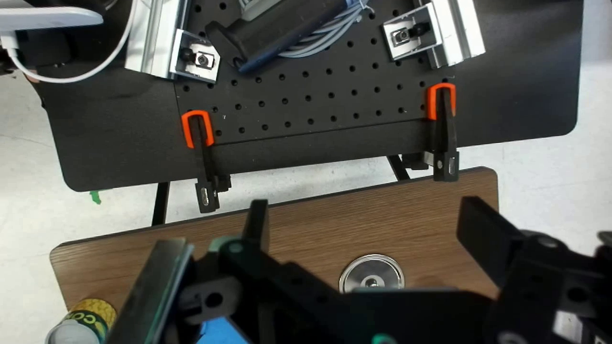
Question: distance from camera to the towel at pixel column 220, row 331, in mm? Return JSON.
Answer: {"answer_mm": 501}

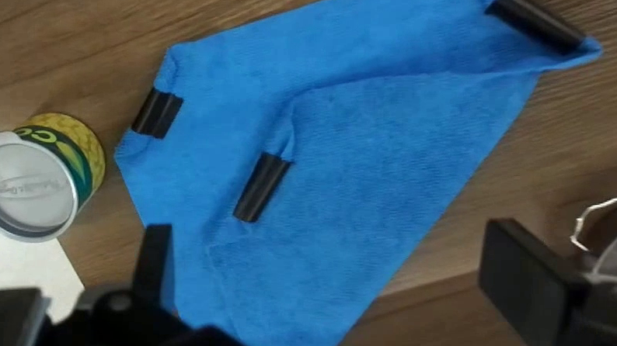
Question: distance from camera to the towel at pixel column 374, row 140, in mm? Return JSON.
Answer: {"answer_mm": 347}

